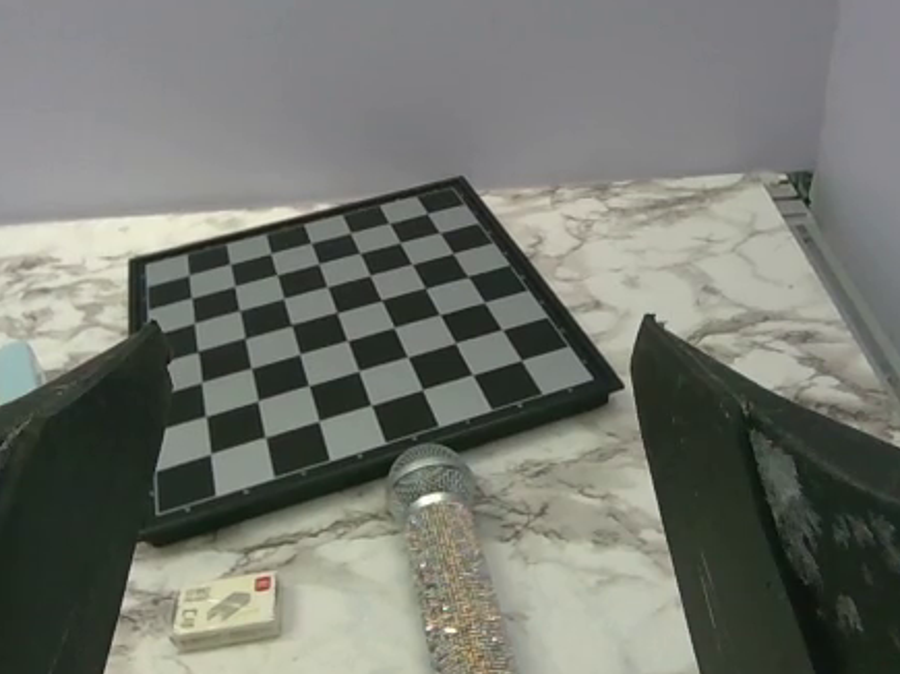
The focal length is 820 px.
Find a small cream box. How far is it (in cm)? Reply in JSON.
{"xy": [224, 608], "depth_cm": 43.1}
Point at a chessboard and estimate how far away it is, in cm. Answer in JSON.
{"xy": [354, 344], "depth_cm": 59.1}
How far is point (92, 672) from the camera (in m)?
0.115
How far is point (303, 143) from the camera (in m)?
0.786
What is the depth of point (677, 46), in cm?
71.7
